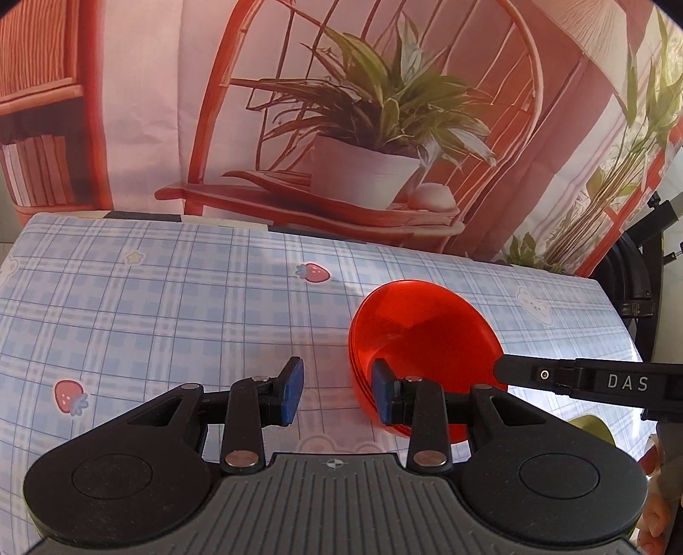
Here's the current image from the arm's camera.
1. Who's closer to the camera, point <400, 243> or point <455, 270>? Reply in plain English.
It's point <455, 270>.
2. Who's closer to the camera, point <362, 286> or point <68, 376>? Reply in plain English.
It's point <68, 376>.
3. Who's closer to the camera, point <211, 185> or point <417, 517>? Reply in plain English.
It's point <417, 517>.
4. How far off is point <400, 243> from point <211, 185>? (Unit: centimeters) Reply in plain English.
About 29.8cm.
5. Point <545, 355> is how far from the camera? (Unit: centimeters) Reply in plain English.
The camera is 31.5cm from point <545, 355>.
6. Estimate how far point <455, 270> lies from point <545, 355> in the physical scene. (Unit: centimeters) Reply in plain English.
About 15.5cm apart.
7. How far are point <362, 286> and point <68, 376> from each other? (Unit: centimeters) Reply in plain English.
Straight line: 26.4cm.
